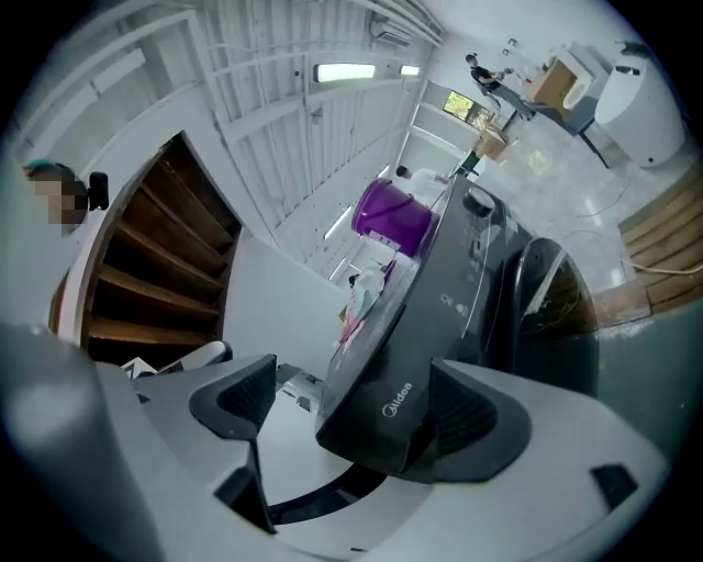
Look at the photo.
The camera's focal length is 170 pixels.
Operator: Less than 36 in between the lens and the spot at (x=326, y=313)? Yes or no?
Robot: no
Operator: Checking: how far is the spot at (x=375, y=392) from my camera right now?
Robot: 168 mm
